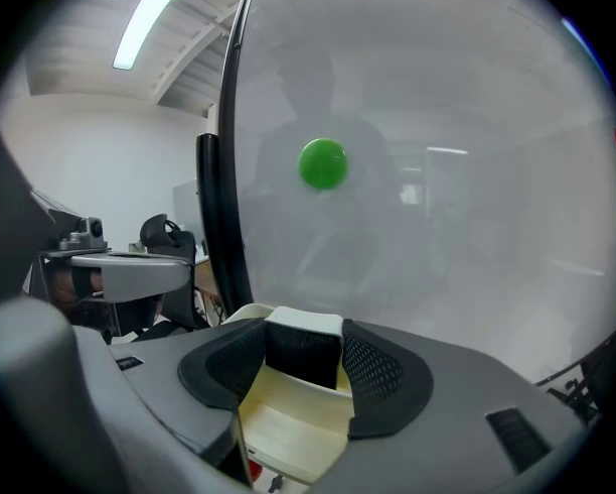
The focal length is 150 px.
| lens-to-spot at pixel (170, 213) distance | 6ft |
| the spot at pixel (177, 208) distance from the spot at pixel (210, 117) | 6ft |
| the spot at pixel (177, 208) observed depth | 6ft |
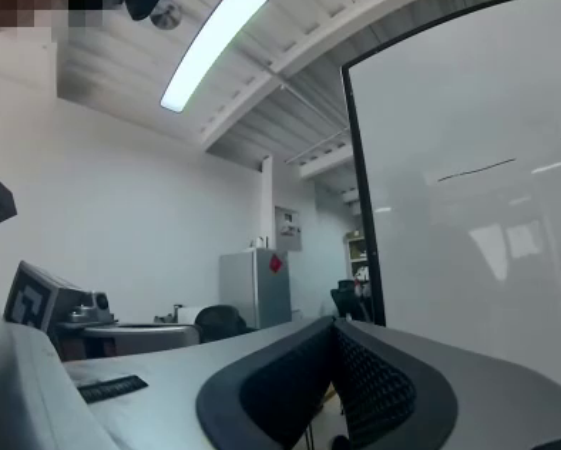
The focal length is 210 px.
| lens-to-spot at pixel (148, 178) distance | 8ft |
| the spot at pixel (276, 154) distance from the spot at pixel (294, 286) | 7ft |
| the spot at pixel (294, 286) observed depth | 10ft |
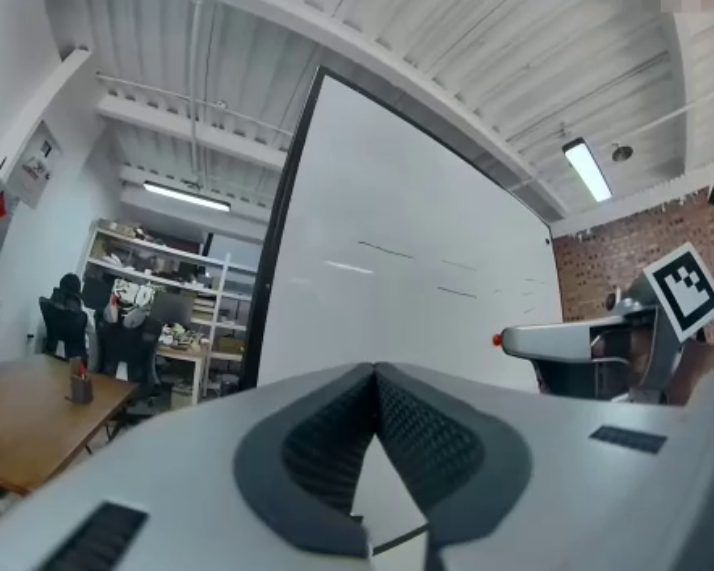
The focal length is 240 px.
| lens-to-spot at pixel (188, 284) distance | 11ft |
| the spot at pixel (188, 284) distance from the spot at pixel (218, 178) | 6ft |
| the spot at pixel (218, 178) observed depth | 11ft |
